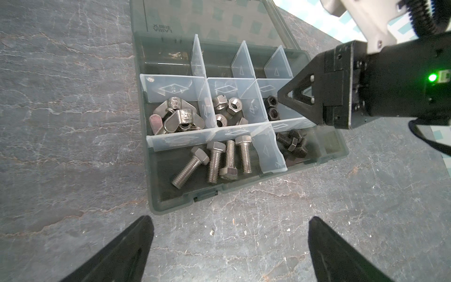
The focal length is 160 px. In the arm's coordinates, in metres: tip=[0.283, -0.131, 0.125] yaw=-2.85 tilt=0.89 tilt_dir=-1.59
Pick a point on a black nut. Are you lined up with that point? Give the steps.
Black nut: pixel (273, 114)
Going straight down, the gripper lands at: (193, 214)
Gap right in the picture ≈ 0.130 m
Gap up in the picture ≈ 0.150 m
Picture right, in the arm's axes = (cos(yaw), sin(yaw)) = (cos(-2.85), sin(-2.85)) = (-0.958, -0.287)
Picture up, in the arm's axes = (-sin(yaw), cos(yaw)) = (0.287, -0.958)
Move = gap right · picture right + gap up · picture up = 0.130 · (-0.958, -0.287) + 0.150 · (0.287, -0.958) = (-0.081, -0.181) m
Goal = tip + move = (0.283, -0.131) + (-0.081, -0.181) = (0.202, -0.312) m
Length of the move = √((-0.081)² + (-0.181)²) = 0.198 m
Lined up (within 0.02 m)? 0.198 ≥ 0.02, so no
